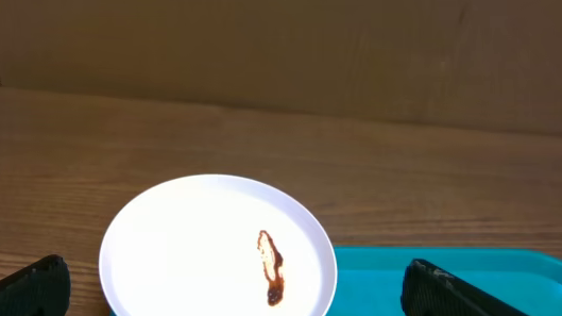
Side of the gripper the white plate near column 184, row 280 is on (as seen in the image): left
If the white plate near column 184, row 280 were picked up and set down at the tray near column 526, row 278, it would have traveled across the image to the right.
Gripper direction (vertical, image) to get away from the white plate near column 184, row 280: up.
